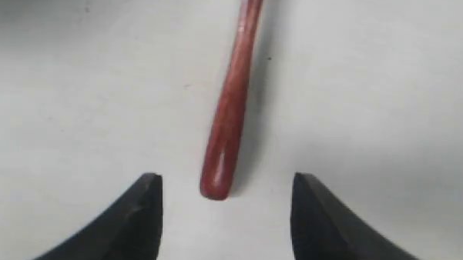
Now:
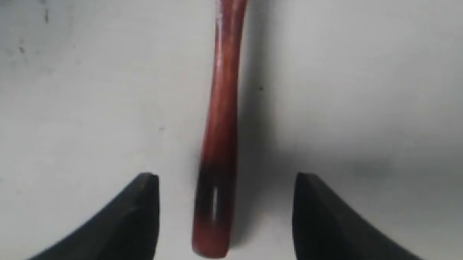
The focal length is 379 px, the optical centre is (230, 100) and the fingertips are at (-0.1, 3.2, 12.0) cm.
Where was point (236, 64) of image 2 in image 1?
[253, 33]
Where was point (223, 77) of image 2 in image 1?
[242, 41]
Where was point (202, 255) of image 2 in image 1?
[207, 197]
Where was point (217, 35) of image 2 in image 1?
[242, 7]
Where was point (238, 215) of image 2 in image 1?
[239, 167]
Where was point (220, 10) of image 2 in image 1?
out of view
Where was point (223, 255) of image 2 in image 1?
[224, 199]
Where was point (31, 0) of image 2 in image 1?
out of view
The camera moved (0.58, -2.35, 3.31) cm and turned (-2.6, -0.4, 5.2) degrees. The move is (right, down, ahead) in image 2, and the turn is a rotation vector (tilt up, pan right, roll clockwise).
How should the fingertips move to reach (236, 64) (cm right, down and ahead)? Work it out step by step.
In image 1: (253, 33)
Lens distortion: small
With the camera's turn undone = (253, 33) rotated by (2.6, 0.4, -5.2) degrees = (249, 13)
Disparity in y = 13 - 64 = -51 px
Pixels from centre = 13 - 100 = -87 px
Depth = (focal length * move down - pixels from centre * move ahead) / disparity = (379 * (-2.35) - (-87) * 3.31) / (-51) = (-890.65 - (-287.97)) / (-51) = -602.68 / (-51) = 11.8 cm
Right of the camera = (x - centre x) * depth / focal length = (236 - 230) * 11.8 / 379 = 0.2 cm
Down from the camera = (y - centre y) * depth / focal length = (64 - 100) * 11.8 / 379 = -1.1 cm
From the fingertips = (right, down, depth) - fingertips = (0.2, -1.1, 11.8) - (-0.1, 3.2, 12.0) = (0.3, -4.3, -0.2) cm
Between the fingers? no
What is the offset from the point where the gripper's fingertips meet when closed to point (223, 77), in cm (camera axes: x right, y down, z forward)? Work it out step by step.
In image 1: (242, 41)
Lens distortion: small
With the camera's turn undone = (242, 41) rotated by (2.6, 0.4, -5.2) degrees = (239, 22)
Disparity in y = 22 - 77 = -55 px
Pixels from centre = 22 - 100 = -78 px
Depth = (focal length * move down - pixels from centre * move ahead) / disparity = (379 * (-2.35) - (-78) * 3.31) / (-55) = (-890.65 - (-258.18)) / (-55) = -632.47 / (-55) = 11.5 cm
Right of the camera = (x - centre x) * depth / focal length = (223 - 230) * 11.5 / 379 = -0.2 cm
Down from the camera = (y - centre y) * depth / focal length = (77 - 100) * 11.5 / 379 = -0.7 cm
From the fingertips = (right, down, depth) - fingertips = (-0.2, -0.7, 11.5) - (-0.1, 3.2, 12.0) = (-0.1, -3.9, -0.5) cm
Between the fingers? no
